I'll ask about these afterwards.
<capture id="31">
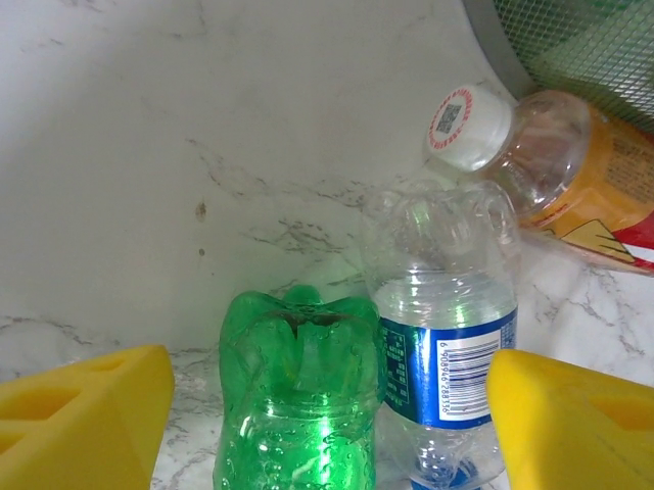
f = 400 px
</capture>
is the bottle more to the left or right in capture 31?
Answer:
Right.
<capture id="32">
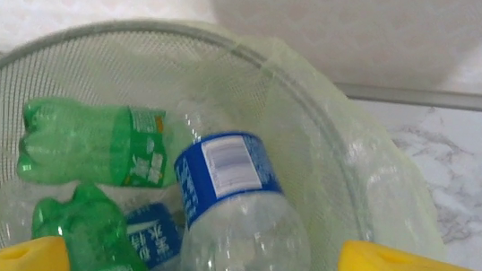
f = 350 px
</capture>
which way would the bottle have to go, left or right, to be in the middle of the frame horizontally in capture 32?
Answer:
Right.
